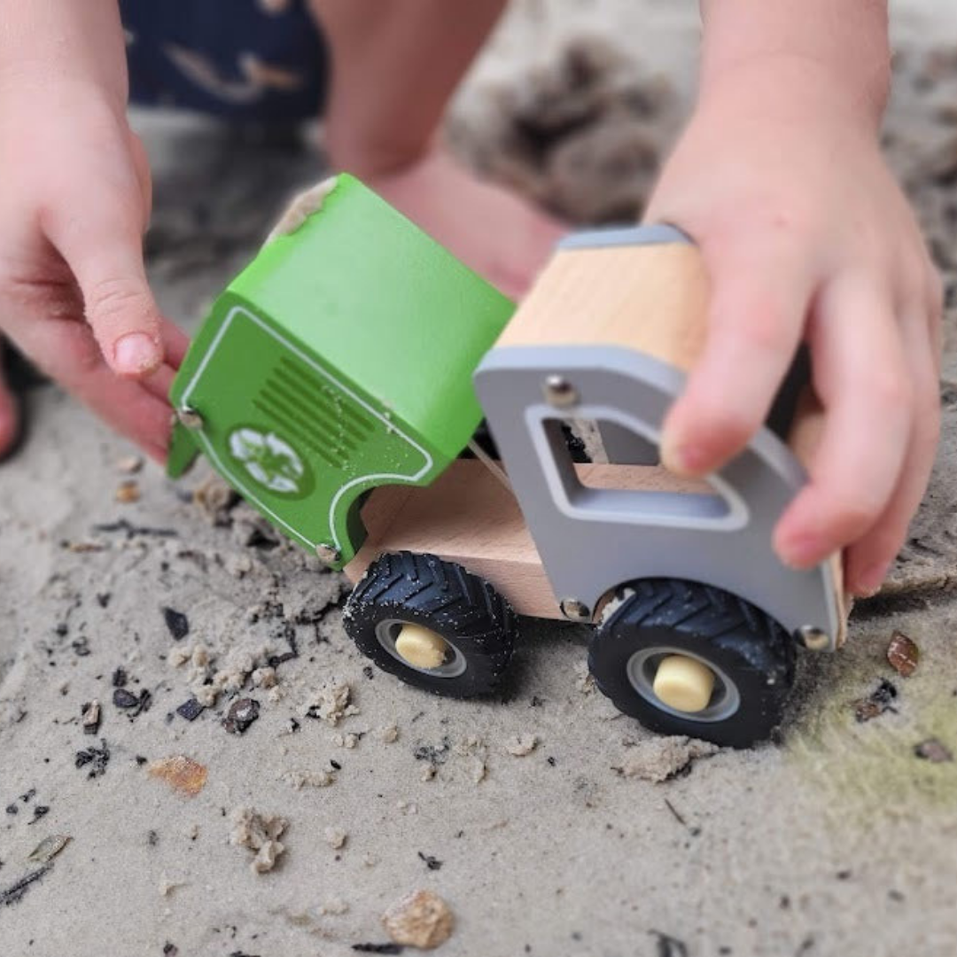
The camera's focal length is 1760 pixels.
Operator: Judging by the image, how wide do you think the green dump bed is, in inches?
Robot: 2.6 inches
Operator: Quick check: width of the brown rock located at (419, 921), in inches?
Robot: 0.6 inches
Operator: Find the true width of the wooden toy truck. Report lengths in inches.
Robot: 4.2 inches
